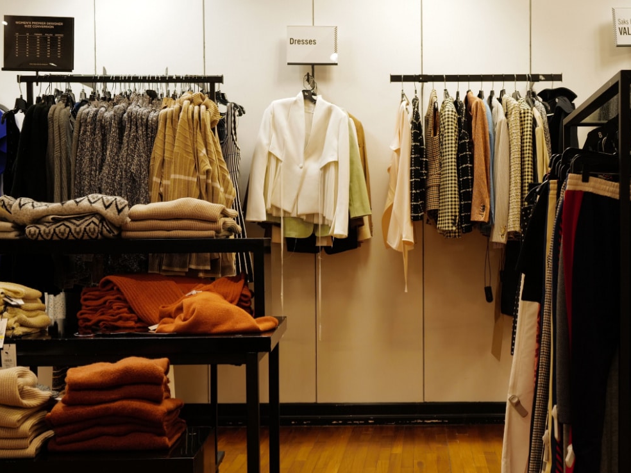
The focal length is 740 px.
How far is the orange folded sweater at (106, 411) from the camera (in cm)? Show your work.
Edge pixels: (48, 413), (178, 410)
Real size ≈ 35.0 cm
Size in pixels = √((178 - 48)² + (413 - 410)²) = 130 px
Distance = focal length × real size / size in pixels = 740 × 35.0 / 130 = 199.2 cm
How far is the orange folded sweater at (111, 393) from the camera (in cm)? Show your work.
Edge pixels: (63, 402), (169, 389)
Real size ≈ 29.0 cm
Size in pixels = √((169 - 63)² + (402 - 389)²) = 107 px
Distance = focal length × real size / size in pixels = 740 × 29.0 / 107 = 200.6 cm
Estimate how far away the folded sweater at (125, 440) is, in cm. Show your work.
Edge pixels: (47, 448), (186, 429)
Real size ≈ 37.7 cm
Size in pixels = √((186 - 47)² + (448 - 429)²) = 140 px
Distance = focal length × real size / size in pixels = 740 × 37.7 / 140 = 199.3 cm
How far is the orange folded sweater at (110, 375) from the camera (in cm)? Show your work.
Edge pixels: (65, 376), (169, 368)
Real size ≈ 28.0 cm
Size in pixels = √((169 - 65)² + (376 - 368)²) = 104 px
Distance = focal length × real size / size in pixels = 740 × 28.0 / 104 = 199.2 cm
